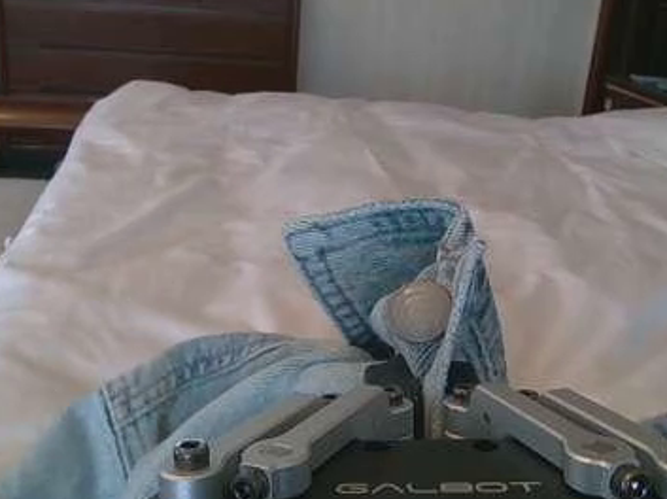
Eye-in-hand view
- greater camera distance (pixel <303, 4>, pixel <152, 36>): pixel <303, 4>
- more distant of pixel <537, 33> / pixel <93, 40>: pixel <537, 33>
- sensor-to-pixel <575, 288> distance: 0.75 m
